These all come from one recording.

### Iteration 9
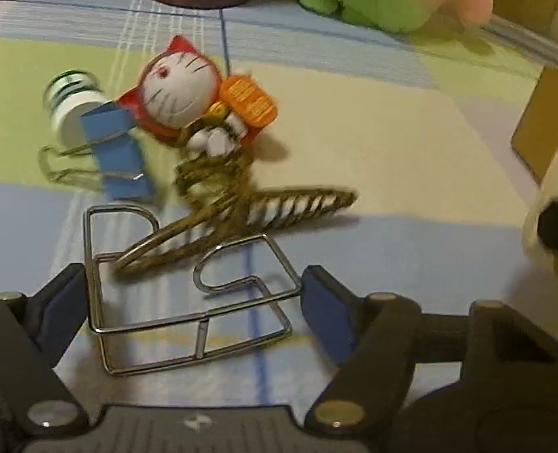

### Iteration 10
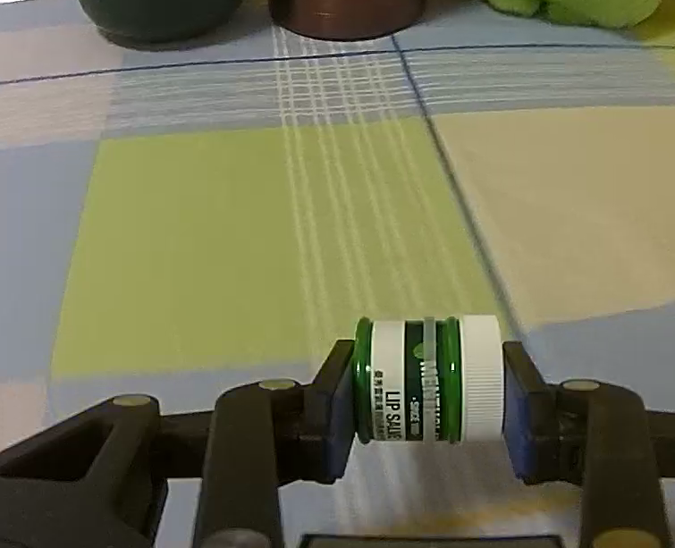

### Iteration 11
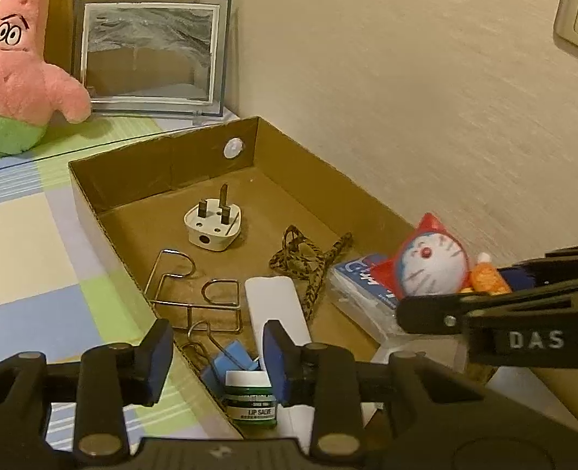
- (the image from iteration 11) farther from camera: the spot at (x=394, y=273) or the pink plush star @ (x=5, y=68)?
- the pink plush star @ (x=5, y=68)
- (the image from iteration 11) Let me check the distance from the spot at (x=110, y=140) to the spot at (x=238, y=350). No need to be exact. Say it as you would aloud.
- thirty-five centimetres
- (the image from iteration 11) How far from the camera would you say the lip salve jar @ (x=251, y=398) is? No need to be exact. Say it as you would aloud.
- twenty-two centimetres
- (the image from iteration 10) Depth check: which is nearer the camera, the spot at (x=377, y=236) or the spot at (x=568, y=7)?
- the spot at (x=377, y=236)
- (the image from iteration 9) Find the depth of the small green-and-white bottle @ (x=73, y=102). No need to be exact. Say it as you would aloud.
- twenty centimetres
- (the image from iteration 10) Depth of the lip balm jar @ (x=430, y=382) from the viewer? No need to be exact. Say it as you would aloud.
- fourteen centimetres
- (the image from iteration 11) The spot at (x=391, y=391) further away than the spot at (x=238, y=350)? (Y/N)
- N
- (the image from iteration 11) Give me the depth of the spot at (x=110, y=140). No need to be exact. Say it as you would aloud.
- forty-seven centimetres
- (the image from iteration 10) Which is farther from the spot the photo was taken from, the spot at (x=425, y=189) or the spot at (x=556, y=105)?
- the spot at (x=556, y=105)
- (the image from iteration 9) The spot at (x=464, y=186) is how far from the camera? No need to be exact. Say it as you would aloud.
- twenty-seven centimetres
